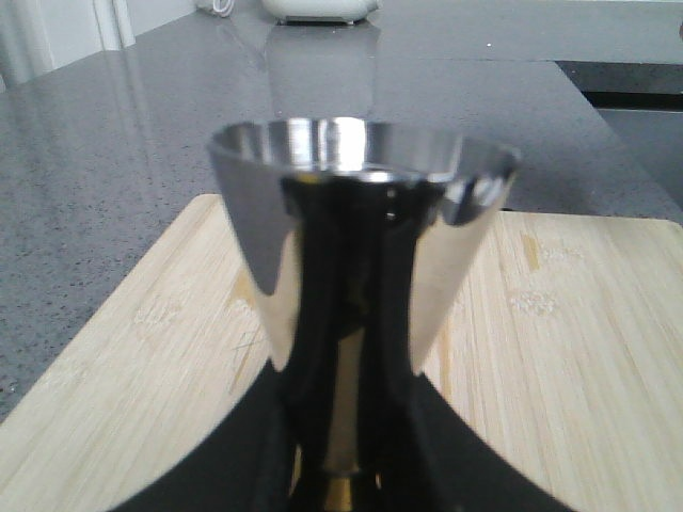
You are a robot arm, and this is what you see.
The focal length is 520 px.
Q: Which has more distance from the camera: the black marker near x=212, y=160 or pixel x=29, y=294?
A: No black marker in this image
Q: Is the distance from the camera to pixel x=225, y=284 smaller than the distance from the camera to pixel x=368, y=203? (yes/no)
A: No
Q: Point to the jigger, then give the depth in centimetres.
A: x=352, y=235, 6.0 centimeters
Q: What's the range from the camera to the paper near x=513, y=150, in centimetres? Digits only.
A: Not visible
